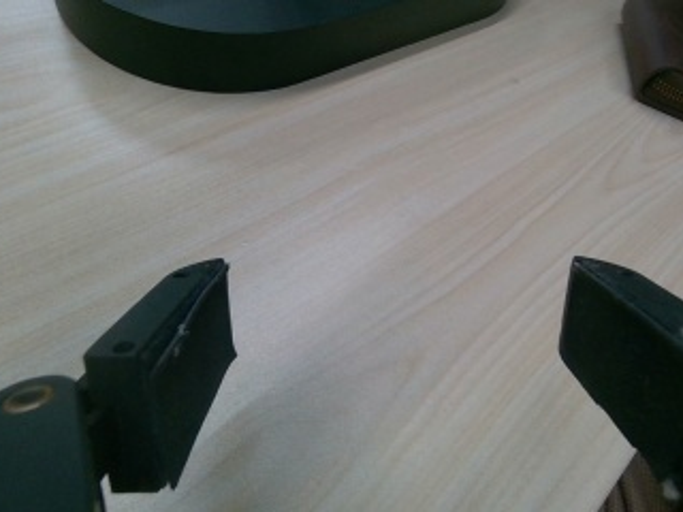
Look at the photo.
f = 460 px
Of the tray at (263, 37) and the point at (287, 284), which one is farther from the camera? the tray at (263, 37)
What's the 3D distance the tray at (263, 37) to the point at (246, 212)? about 7.5 cm
How far away does the point at (513, 37) sit from the point where this was shot? about 28.1 cm
Estimate the distance that separates the point at (509, 65) and the point at (346, 491). about 24.1 cm
